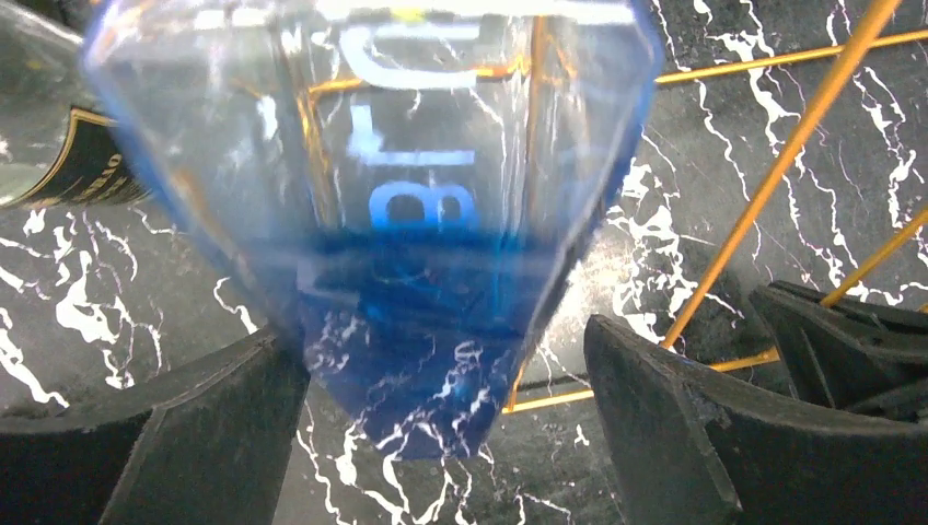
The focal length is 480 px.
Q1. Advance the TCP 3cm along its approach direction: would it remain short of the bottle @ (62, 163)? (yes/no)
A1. yes

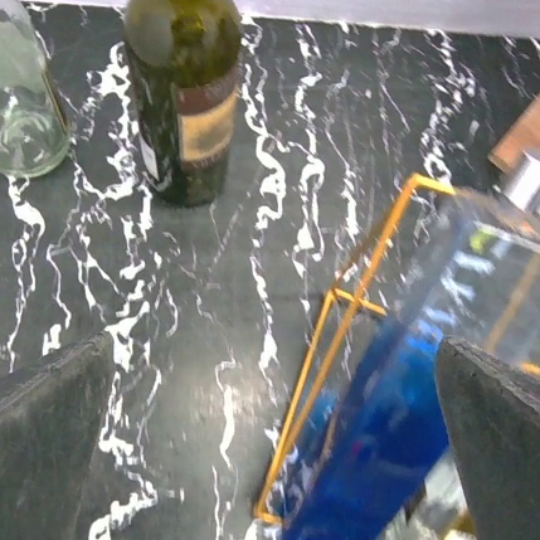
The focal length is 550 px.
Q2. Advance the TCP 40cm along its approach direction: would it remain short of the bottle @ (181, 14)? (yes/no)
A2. no

